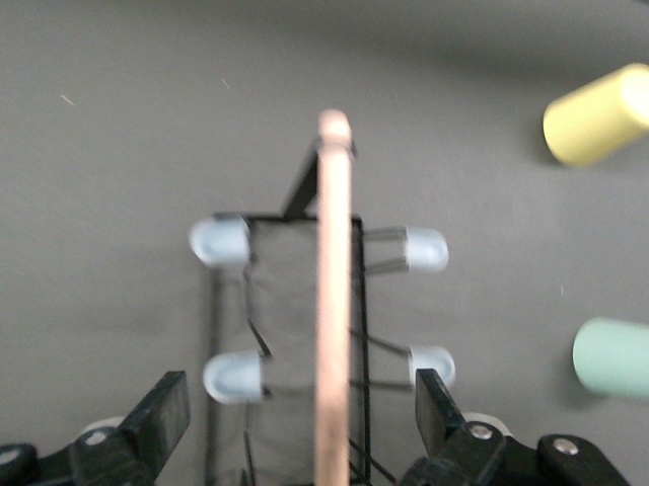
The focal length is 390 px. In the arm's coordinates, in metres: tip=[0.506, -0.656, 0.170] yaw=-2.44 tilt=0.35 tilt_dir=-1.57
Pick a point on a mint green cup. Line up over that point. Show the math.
Mint green cup: pixel (609, 348)
Where the gripper would land: (269, 357)
Gap right in the picture: about 0.312 m
Gap up in the picture: about -0.002 m
Picture right, in the arm's axes = (cos(yaw), sin(yaw)) = (cos(-2.44), sin(-2.44)) = (-0.764, -0.645)
Picture up, in the arm's axes = (-sin(yaw), cos(yaw)) = (0.645, -0.764)
Move = gap right * picture right + gap up * picture up = 0.312 * (-0.764, -0.645) + (-0.002) * (0.645, -0.764) = (-0.240, -0.200) m
Target = tip + move = (0.506, -0.656) + (-0.240, -0.200) = (0.266, -0.856) m
Distance to move = sqrt((-0.240)^2 + (-0.200)^2) = 0.312 m
Lined up already (within 0.02 m)? 0.312 >= 0.02, so no
